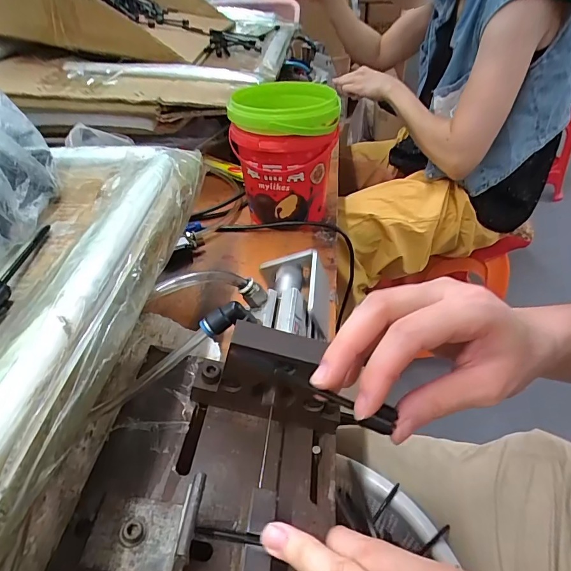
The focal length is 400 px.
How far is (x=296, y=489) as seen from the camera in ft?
0.834

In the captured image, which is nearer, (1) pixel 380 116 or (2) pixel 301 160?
(2) pixel 301 160

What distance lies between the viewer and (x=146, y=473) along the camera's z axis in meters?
0.238

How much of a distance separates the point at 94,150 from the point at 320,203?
0.275m

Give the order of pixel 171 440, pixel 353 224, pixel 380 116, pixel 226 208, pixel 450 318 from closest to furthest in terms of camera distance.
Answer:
pixel 450 318 → pixel 171 440 → pixel 226 208 → pixel 353 224 → pixel 380 116

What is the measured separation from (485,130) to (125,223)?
652 millimetres

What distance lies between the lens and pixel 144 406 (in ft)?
0.958

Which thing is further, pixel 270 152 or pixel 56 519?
pixel 270 152

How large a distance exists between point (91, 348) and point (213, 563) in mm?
130

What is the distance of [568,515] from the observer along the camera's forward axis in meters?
0.360

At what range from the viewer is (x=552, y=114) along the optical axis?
2.431ft

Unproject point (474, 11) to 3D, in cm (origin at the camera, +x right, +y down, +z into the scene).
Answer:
(31.5, -45.7, 67.1)

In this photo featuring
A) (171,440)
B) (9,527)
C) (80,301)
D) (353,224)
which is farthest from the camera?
(353,224)

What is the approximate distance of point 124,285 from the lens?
23.7cm

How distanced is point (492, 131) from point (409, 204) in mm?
178

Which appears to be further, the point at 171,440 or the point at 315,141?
the point at 315,141

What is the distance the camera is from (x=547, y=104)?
2.383 feet

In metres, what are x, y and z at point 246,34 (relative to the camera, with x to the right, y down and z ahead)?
(-0.096, -0.624, 1.003)

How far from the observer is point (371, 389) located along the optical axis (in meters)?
0.188

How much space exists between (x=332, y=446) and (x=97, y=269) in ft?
0.631

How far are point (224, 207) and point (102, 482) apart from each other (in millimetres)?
426

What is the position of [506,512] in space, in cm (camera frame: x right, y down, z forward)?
(21.5, 22.1, 39.2)

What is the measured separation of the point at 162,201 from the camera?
12.21 inches
